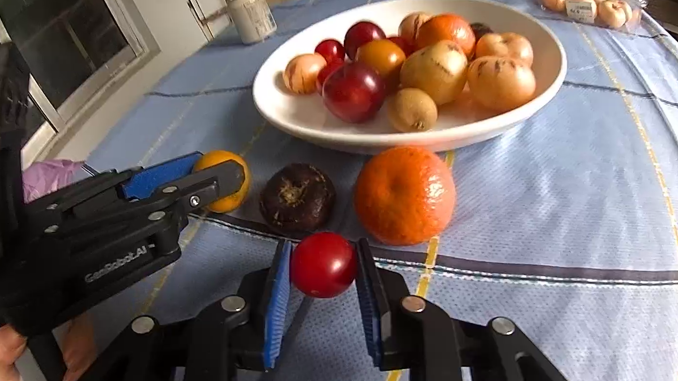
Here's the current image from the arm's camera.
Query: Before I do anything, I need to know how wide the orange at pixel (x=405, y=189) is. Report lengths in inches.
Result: Approximately 1.8 inches.
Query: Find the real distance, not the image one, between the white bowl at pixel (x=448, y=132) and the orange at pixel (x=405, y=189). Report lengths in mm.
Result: Somewhere around 37 millimeters.
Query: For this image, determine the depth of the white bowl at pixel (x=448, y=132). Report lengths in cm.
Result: 12.7 centimeters.
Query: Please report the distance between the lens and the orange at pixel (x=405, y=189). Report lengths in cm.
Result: The camera is 11.7 centimeters from the orange at pixel (x=405, y=189).
